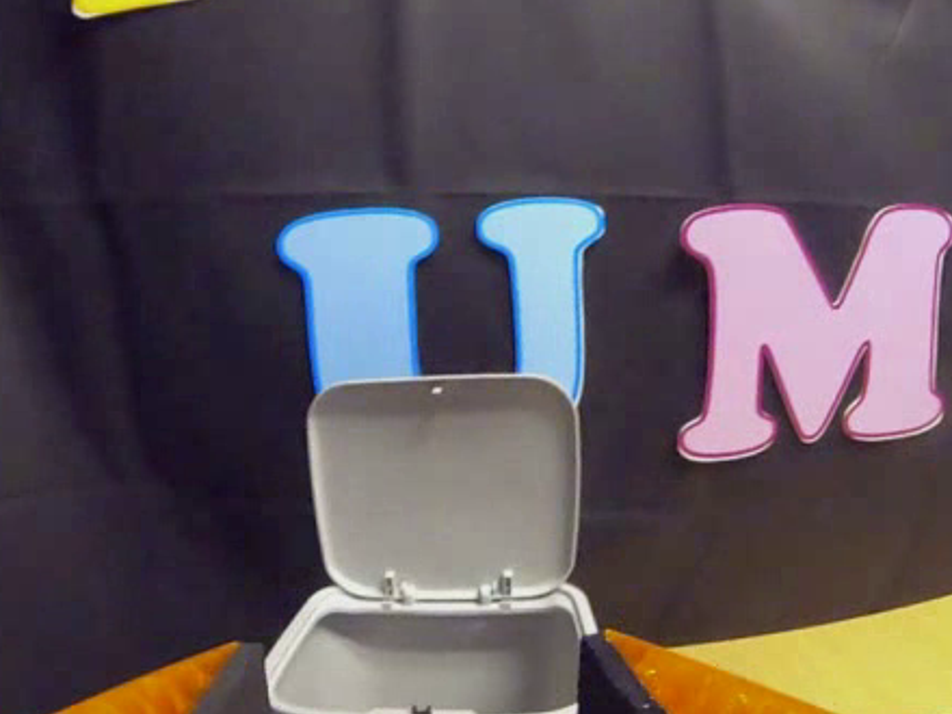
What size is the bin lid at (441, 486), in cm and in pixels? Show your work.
True size ≈ 19.1 cm
Opposite edges: (312, 486), (578, 486)
Size in the image = 578 − 312 = 266 px
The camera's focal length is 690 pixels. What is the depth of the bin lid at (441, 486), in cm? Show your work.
Depth = focal length × true size ÷ size in the image = 690 × 19.1 ÷ 266 = 49.5 cm
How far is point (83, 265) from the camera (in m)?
0.695
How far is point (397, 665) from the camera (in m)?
0.501
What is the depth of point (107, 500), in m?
0.735
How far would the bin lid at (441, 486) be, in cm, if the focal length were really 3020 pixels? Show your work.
Depth = focal length × true size ÷ size in the image = 3020 × 19.1 ÷ 266 = 216.8 cm
